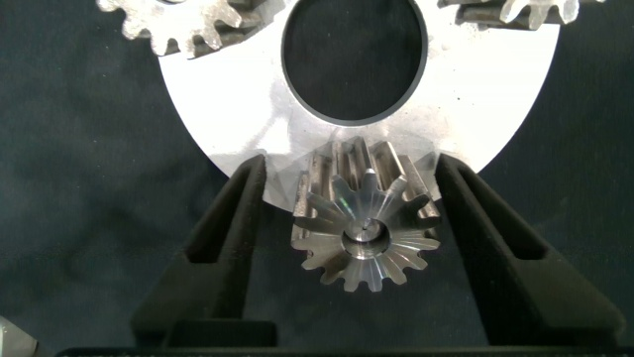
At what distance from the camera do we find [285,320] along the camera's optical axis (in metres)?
0.186

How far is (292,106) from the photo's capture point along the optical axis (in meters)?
0.122

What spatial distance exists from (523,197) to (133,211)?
185 millimetres

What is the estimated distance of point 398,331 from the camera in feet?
0.623

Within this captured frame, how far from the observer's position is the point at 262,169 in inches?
4.83

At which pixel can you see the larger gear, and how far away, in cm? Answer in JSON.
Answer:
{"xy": [365, 223], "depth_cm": 10.7}

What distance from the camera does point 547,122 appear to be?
13.0cm

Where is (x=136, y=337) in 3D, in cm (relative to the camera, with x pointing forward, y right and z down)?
(6.4, -3.7, 3.2)

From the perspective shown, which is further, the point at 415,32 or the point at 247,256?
the point at 415,32

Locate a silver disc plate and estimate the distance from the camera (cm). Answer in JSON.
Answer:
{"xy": [228, 109], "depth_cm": 12.3}

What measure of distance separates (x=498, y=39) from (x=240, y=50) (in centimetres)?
8.8

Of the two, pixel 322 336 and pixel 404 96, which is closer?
pixel 404 96

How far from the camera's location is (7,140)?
0.463ft

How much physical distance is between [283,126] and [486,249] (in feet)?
0.266

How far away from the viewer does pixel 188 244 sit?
0.274 ft

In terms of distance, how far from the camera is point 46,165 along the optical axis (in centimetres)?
14.6

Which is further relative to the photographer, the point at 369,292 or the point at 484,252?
the point at 369,292

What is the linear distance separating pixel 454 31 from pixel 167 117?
11.5 cm

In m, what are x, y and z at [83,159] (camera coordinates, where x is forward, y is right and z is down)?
(0.144, -0.108, -0.009)
